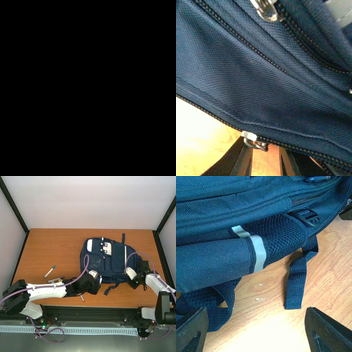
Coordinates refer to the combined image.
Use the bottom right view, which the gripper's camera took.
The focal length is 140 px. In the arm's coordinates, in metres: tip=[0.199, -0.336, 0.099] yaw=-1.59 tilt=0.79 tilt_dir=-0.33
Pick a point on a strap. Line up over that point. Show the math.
Strap: at (295, 282)
Spot straight below the gripper: (235, 314)
Gap right in the image ~ 0.077 m
Gap up in the image ~ 0.040 m
Image right, in the arm's axes = (cos(yaw), sin(yaw)) = (cos(-1.59), sin(-1.59)) = (-0.019, -1.000)
Image up, in the arm's axes = (-sin(yaw), cos(yaw)) = (1.000, -0.019)
Move = gap right * image right + gap up * image up = 0.077 * (-0.019, -1.000) + 0.040 * (1.000, -0.019) = (0.039, -0.078) m
New position = tip + move = (0.199, -0.336) + (0.039, -0.078) = (0.238, -0.414) m
Length of the move = sqrt(0.039**2 + (-0.078)**2) = 0.087 m
Lined up already (within 0.02 m)? 0.087 >= 0.02, so no
